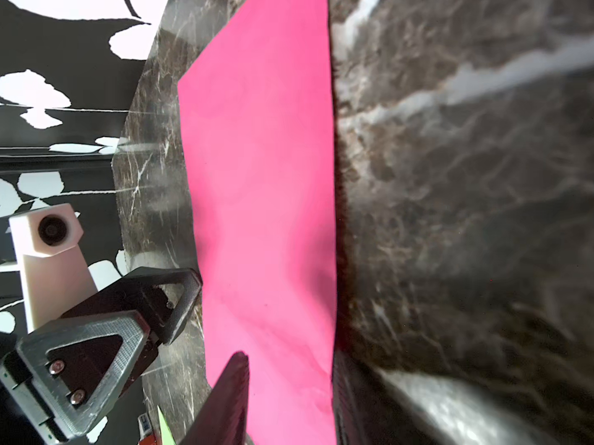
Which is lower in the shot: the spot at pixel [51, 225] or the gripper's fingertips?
the gripper's fingertips
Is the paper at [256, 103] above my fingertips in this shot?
yes
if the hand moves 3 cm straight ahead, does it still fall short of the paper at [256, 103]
yes
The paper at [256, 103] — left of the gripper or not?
yes
